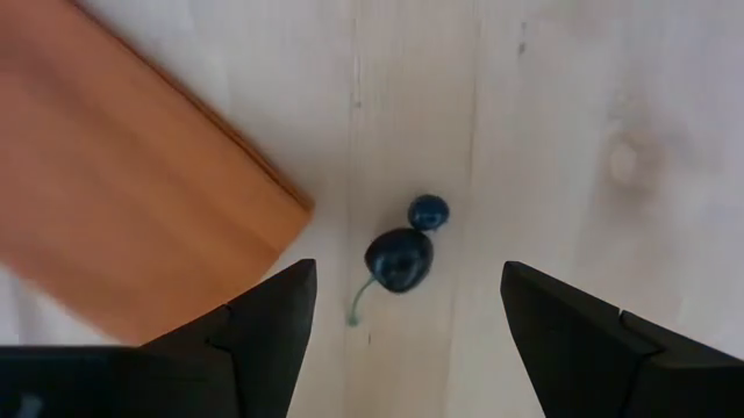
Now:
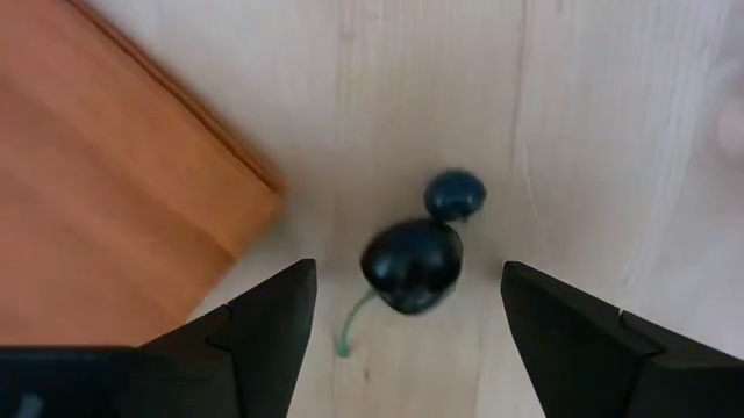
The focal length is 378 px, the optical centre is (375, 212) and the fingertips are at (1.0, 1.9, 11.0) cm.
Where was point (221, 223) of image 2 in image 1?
[270, 232]
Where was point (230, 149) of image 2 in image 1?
[276, 181]
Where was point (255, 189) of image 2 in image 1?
[293, 209]
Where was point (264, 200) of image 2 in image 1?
[299, 216]
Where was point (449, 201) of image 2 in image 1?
[424, 217]
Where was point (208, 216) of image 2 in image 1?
[261, 226]
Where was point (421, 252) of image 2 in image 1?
[405, 251]
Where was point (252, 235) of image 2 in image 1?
[291, 238]
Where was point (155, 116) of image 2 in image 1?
[227, 160]
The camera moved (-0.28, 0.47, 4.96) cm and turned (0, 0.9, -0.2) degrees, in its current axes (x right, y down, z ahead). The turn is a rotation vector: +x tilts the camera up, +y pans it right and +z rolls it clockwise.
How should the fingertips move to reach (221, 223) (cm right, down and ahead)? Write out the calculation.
Same point in image 1: (270, 232)
Lens distortion: small
Without the rotation = (270, 232) rotated by (0, -0.9, 0.2) degrees = (264, 232)
Disparity in x = 264 - 221 = 43 px
Pixels from centre = 264 - 375 = -111 px
Depth = (focal length · move right - pixels from centre · move ahead) / disparity = (378 · (-0.28) - (-111) · 4.96) / 43 = (-105.84 - (-550.56)) / 43 = 444.72 / 43 = 10.3 cm
Right of the camera = (x - centre x) · depth / focal length = (221 - 375) · 10.3 / 378 = -4.2 cm
Down from the camera = (y - centre y) · depth / focal length = (223 - 212) · 10.3 / 378 = 0.3 cm
From the fingertips = (right, down, depth) - fingertips = (-4.2, 0.3, 10.3) - (1.0, 1.9, 11.0) = (-5.2, -1.6, -0.7) cm
Would closing now pinch that exact spot? no
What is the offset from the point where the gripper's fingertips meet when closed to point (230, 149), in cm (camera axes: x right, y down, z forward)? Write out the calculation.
Same point in image 1: (276, 181)
Lens distortion: small
Without the rotation = (276, 181) rotated by (0, -0.9, 0.2) degrees = (270, 181)
Disparity in x = 270 - 230 = 40 px
Pixels from centre = 270 - 375 = -105 px
Depth = (focal length · move right - pixels from centre · move ahead) / disparity = (378 · (-0.28) - (-105) · 4.96) / 40 = (-105.84 - (-520.8)) / 40 = 414.96 / 40 = 10.4 cm
Right of the camera = (x - centre x) · depth / focal length = (230 - 375) · 10.4 / 378 = -4.0 cm
Down from the camera = (y - centre y) · depth / focal length = (149 - 212) · 10.4 / 378 = -1.7 cm
From the fingertips = (right, down, depth) - fingertips = (-4.0, -1.7, 10.4) - (1.0, 1.9, 11.0) = (-5.0, -3.6, -0.6) cm
Would closing now pinch that exact spot? no
